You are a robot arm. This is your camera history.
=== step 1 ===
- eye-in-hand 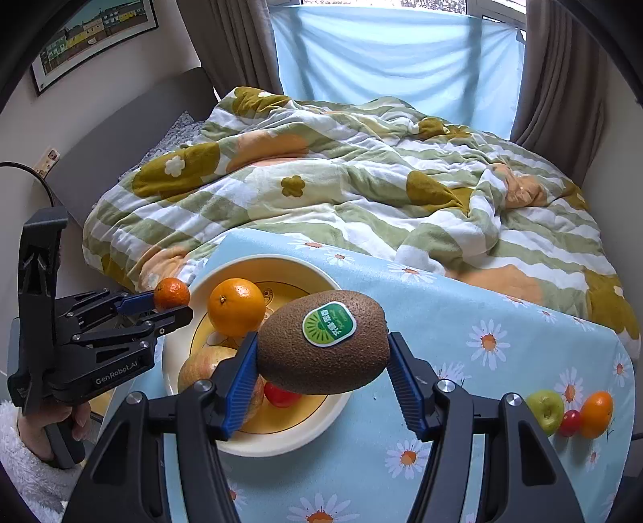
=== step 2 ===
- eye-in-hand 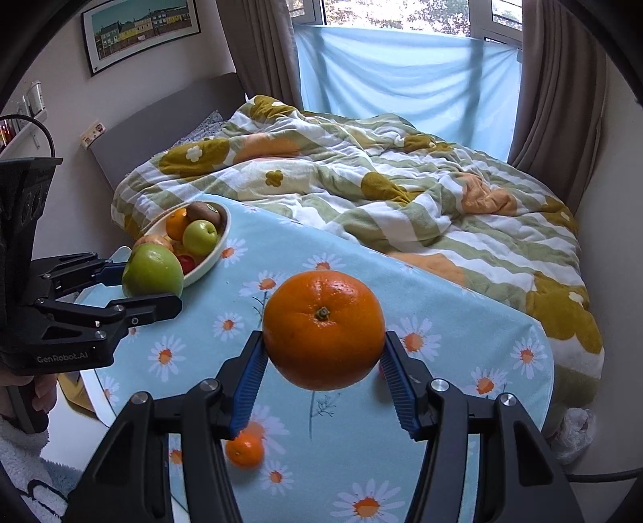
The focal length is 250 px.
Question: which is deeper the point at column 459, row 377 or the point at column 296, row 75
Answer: the point at column 296, row 75

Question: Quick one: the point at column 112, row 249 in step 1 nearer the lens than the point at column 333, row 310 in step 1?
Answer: no

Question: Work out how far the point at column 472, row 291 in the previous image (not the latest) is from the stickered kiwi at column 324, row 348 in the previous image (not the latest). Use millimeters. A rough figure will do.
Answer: 236 mm

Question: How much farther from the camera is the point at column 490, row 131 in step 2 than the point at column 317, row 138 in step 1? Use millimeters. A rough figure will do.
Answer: 223 mm

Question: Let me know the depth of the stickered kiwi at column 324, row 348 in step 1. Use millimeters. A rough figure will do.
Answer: 93 mm

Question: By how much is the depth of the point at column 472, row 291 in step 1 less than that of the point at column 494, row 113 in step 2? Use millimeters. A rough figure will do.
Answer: 594 mm

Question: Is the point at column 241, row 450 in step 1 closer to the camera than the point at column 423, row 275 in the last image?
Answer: yes

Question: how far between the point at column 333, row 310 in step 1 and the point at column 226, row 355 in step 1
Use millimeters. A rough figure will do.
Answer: 116 mm

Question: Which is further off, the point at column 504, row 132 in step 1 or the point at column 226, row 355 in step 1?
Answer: the point at column 504, row 132 in step 1

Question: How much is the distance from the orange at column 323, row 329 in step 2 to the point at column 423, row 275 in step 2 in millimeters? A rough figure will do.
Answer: 243 mm

